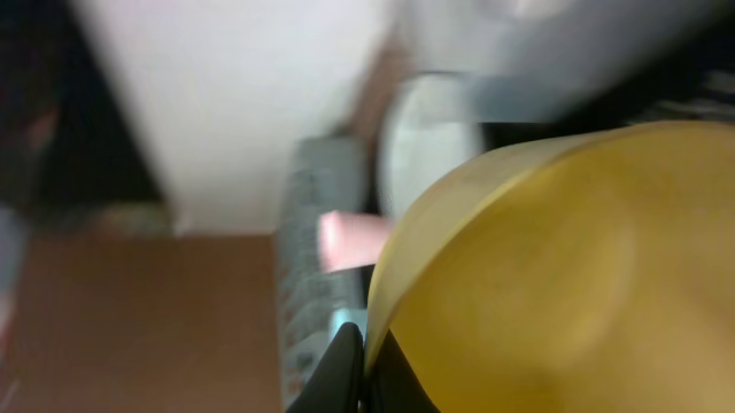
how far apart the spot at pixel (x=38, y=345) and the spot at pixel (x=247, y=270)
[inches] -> 22.7 inches
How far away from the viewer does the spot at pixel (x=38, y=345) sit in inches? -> 39.7 inches
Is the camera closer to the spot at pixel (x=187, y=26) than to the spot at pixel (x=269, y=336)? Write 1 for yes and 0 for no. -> 1
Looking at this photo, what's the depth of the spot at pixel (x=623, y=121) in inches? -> 7.4 inches
